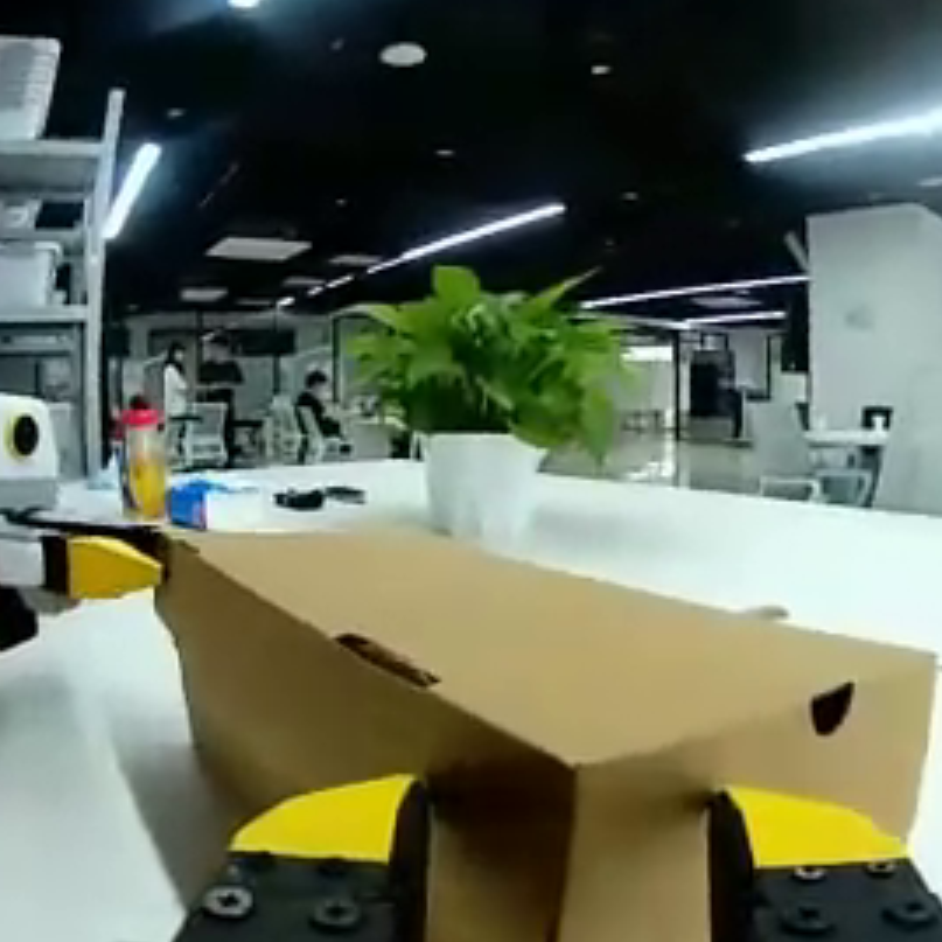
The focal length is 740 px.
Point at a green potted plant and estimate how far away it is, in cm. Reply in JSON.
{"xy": [499, 376], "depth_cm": 85.5}
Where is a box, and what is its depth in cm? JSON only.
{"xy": [569, 709], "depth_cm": 13.1}
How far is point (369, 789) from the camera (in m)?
0.11
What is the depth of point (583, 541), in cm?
89.4
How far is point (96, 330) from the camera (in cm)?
209.6
